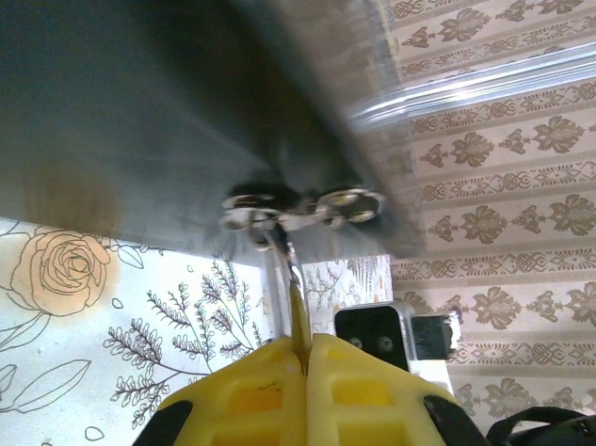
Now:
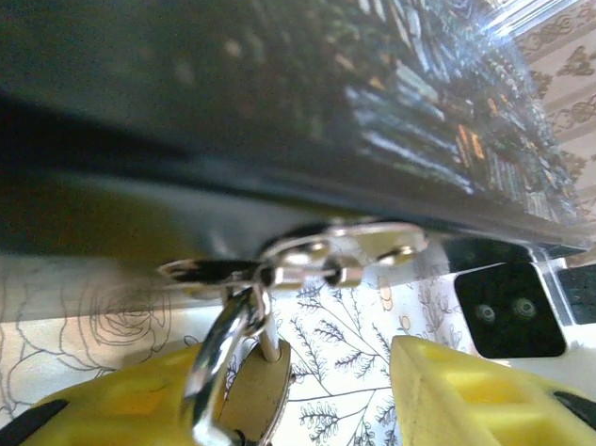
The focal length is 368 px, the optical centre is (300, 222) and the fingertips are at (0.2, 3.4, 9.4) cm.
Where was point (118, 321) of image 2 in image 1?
[62, 271]
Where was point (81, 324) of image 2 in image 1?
[32, 267]
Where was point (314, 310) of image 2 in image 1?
[213, 300]
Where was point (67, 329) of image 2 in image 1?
[19, 270]
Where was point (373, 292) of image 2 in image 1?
[259, 295]
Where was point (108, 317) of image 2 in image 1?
[55, 266]
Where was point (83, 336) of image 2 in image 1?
[31, 279]
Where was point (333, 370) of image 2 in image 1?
[218, 353]
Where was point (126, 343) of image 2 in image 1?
[66, 293]
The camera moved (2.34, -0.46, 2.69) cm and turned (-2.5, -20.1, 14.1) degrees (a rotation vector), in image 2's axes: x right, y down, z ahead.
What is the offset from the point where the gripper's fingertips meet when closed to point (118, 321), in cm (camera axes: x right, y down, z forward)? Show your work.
In image 1: (62, 271)
Lens distortion: small
Corrected for the turn = (62, 271) rotated by (2.5, 20.1, -14.1) degrees = (230, 283)
Shift in x = 230 - 118 = 112 px
Pixels from centre = 230 - 300 = -70 px
Depth = (focal length * move right - pixels from centre * move ahead) / shift = (368 * 2.34 - (-70) * 2.69) / 112 = (861.12 - (-188.3)) / 112 = 1049.42 / 112 = 9.4 cm
Right of the camera = (x - centre x) * depth / focal length = (118 - 300) * 9.4 / 368 = -4.6 cm
Down from the camera = (y - centre y) * depth / focal length = (321 - 222) * 9.4 / 368 = 2.5 cm
Offset = (right, down, depth) - fingertips = (-4.6, 2.5, 9.4) - (0.2, 3.4, 9.4) = (-4.8, -0.9, 0.0) cm
Between the fingers? maybe
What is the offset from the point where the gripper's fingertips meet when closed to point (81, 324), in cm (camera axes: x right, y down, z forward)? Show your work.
In image 1: (32, 267)
Lens distortion: small
Corrected for the turn = (32, 267) rotated by (2.5, 20.1, -14.1) degrees = (208, 284)
Shift in x = 208 - 81 = 127 px
Pixels from centre = 208 - 300 = -92 px
Depth = (focal length * move right - pixels from centre * move ahead) / shift = (368 * 2.34 - (-92) * 2.69) / 127 = (861.12 - (-247.48)) / 127 = 1108.6 / 127 = 8.7 cm
Right of the camera = (x - centre x) * depth / focal length = (81 - 300) * 8.7 / 368 = -5.2 cm
Down from the camera = (y - centre y) * depth / focal length = (324 - 222) * 8.7 / 368 = 2.4 cm
Offset = (right, down, depth) - fingertips = (-5.2, 2.4, 8.7) - (0.2, 3.4, 9.4) = (-5.4, -1.0, -0.7) cm
Between the fingers? no
